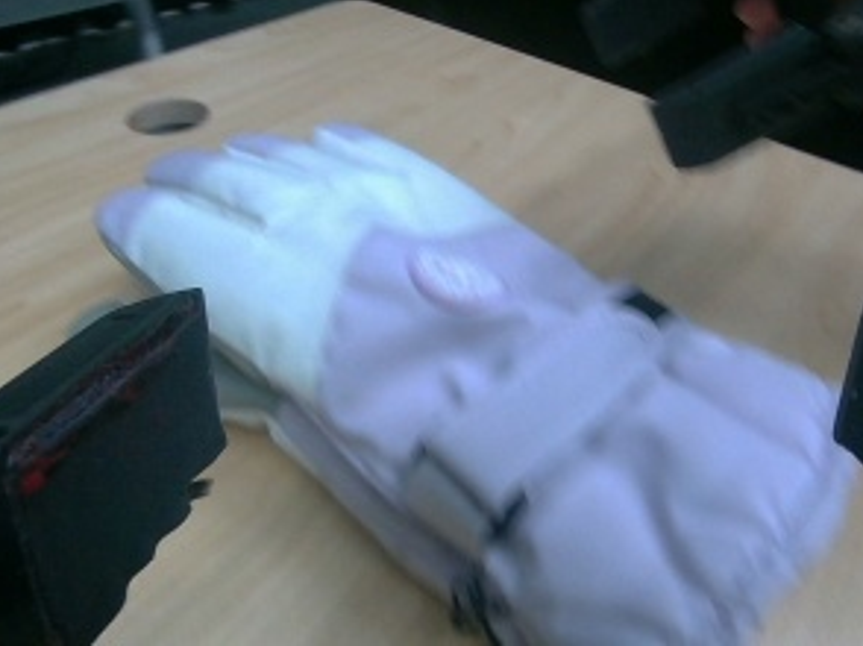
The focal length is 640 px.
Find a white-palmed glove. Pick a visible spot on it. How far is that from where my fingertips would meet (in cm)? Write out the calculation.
Where the fingertips would meet: at (521, 336), depth ≈ 11.4 cm
White-palmed glove: at (576, 453), depth ≈ 15.7 cm
Ahead = object depth − fingertip depth = 15.7 − 11.4 = 4.3 cm
Right of the fingertips ≈ 1.7 cm
Down from the fingertips ≈ 3.2 cm
Straight-line distance = √(ahead² + right² + down²) = √(4.3² + 1.7² + 3.2²) = 5.6 cm
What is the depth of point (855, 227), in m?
0.352
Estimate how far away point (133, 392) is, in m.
0.066
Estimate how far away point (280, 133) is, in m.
0.399
